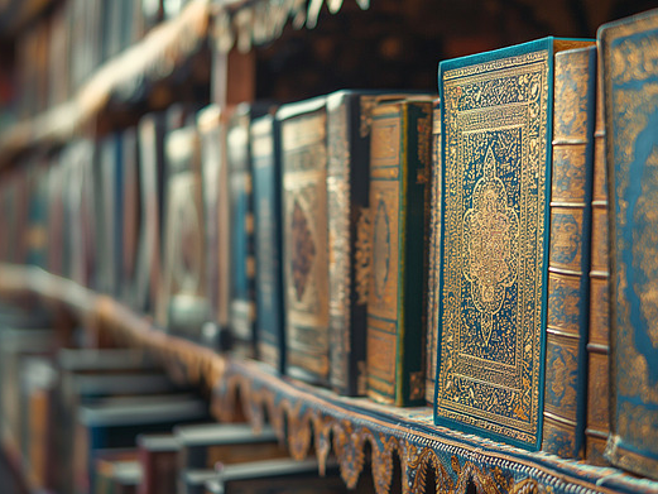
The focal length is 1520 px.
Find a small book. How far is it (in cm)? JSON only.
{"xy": [495, 239], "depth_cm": 94.0}
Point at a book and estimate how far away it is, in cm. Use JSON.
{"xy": [599, 295], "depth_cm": 86.6}
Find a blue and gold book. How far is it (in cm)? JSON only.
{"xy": [568, 250], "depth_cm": 88.0}
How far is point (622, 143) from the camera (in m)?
0.833
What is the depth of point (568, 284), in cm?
87.9
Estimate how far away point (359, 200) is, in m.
1.091
